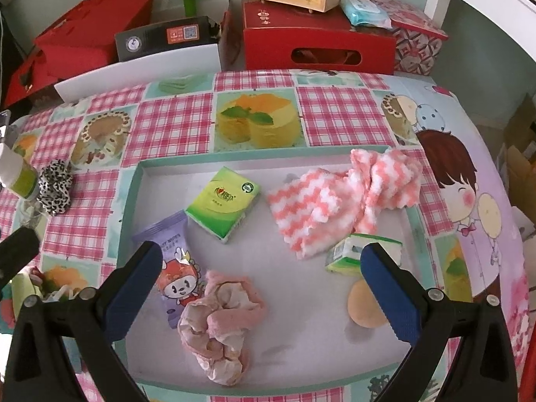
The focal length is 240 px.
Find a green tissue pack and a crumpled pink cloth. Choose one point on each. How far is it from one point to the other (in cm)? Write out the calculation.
Green tissue pack: at (222, 204), depth: about 21.7 cm
Crumpled pink cloth: at (218, 319), depth: about 15.0 cm
Difference in the image plane: about 7.8 cm
Depth difference = 21.7 - 15.0 = 6.7 cm
Total distance = sqrt(difference in the image plane^2 + depth difference^2) = sqrt(7.8^2 + 6.7^2) = 10.3 cm
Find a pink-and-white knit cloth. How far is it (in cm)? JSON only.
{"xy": [336, 199], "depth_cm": 20.3}
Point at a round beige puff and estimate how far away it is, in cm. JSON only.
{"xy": [362, 303], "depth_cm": 17.4}
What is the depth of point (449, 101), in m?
0.329
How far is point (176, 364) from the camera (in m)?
0.156
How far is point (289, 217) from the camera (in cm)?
22.6
